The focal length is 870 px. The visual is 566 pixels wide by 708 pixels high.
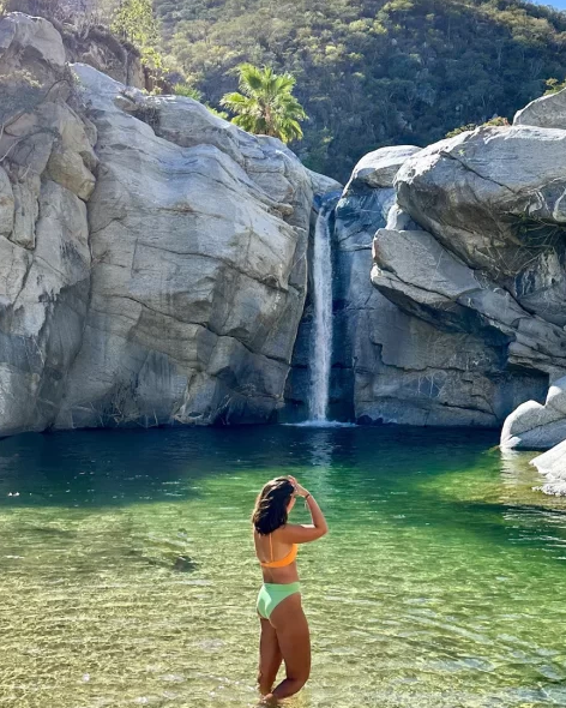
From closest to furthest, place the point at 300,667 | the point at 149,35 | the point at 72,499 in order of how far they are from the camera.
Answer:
1. the point at 300,667
2. the point at 72,499
3. the point at 149,35

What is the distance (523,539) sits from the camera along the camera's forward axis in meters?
14.1

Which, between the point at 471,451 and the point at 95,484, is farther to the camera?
the point at 471,451

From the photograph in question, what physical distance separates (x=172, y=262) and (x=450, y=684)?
85.9 ft

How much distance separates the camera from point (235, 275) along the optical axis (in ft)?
109

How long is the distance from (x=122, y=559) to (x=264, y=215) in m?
24.6

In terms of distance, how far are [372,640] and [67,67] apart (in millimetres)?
28501

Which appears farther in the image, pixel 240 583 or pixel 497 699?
pixel 240 583

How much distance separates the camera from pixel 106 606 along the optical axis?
9979mm

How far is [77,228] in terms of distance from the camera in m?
32.1

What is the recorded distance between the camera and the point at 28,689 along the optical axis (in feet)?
24.7

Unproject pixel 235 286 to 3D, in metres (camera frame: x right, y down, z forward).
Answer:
(-1.79, -2.59, 33.47)

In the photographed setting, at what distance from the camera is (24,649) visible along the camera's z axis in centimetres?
850

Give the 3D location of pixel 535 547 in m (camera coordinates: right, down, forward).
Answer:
(3.97, 3.05, 13.52)

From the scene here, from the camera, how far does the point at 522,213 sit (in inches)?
1157

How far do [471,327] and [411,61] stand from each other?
50.6m

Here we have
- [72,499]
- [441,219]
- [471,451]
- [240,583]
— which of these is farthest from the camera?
[441,219]

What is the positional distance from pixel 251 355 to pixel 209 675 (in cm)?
2851

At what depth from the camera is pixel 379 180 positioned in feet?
134

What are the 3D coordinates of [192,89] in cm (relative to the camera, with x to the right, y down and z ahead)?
(-680, -2001, 6653)

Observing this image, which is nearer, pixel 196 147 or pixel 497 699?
pixel 497 699

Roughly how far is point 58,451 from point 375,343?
54.4ft

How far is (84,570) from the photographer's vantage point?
38.4 ft
